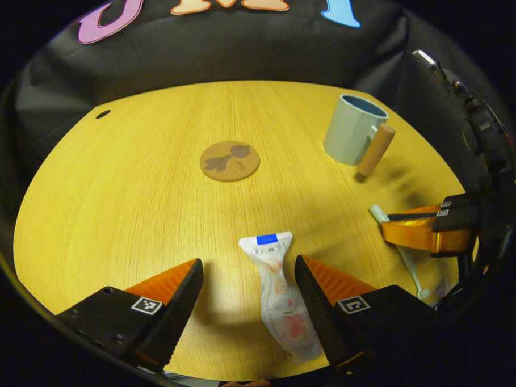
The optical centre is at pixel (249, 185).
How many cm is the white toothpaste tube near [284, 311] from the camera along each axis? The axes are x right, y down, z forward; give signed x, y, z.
[2.8, 11.2, 11.0]
